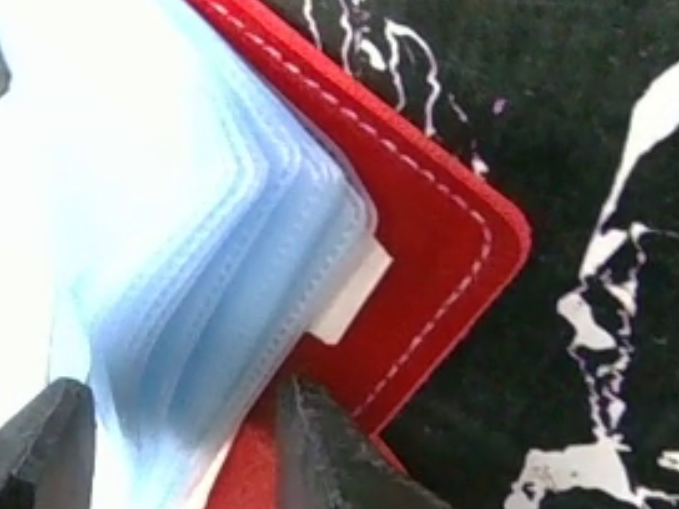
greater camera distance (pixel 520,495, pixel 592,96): pixel 520,495
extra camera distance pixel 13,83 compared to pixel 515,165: 0.02 m
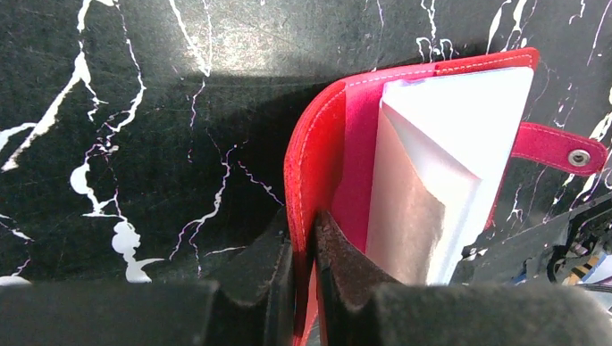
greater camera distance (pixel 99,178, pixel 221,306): pixel 99,178
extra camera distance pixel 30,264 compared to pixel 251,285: 0.04 m
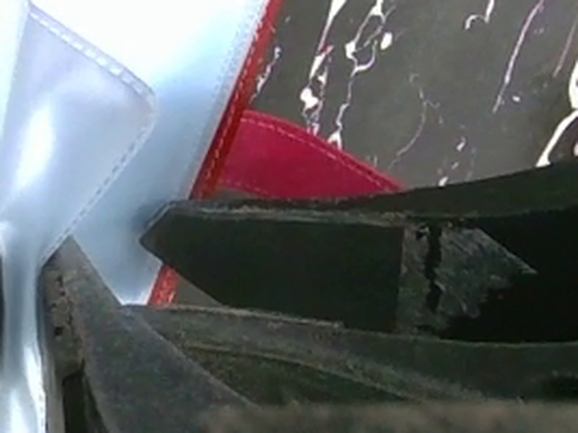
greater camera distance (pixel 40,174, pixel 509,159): pixel 509,159
